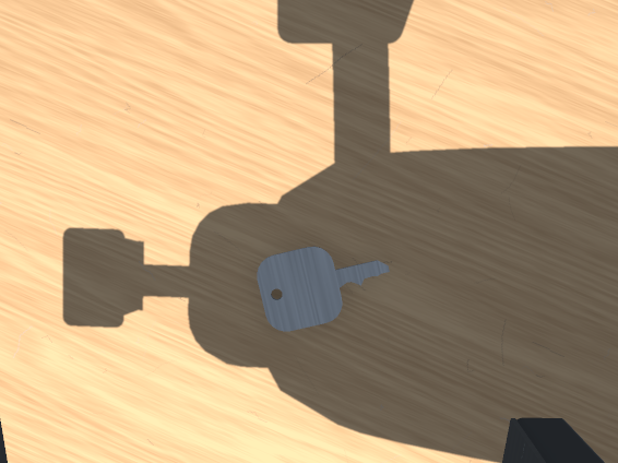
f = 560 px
How far ahead along the tool axis is pixel (138, 447) from the TCP (mm)? Number only.

80

Please say if the key is on the left or right of the tool.

right

Which way to pixel (138, 447) from the tool tip, left or right?

left

alignment move for pixel (589, 275) (mm)? Number only. Use signs: + is right and down.

113, -2

If the end effector travels 160 mm straight along where it's pointed, does it stop short of the key? Return a boolean.

false

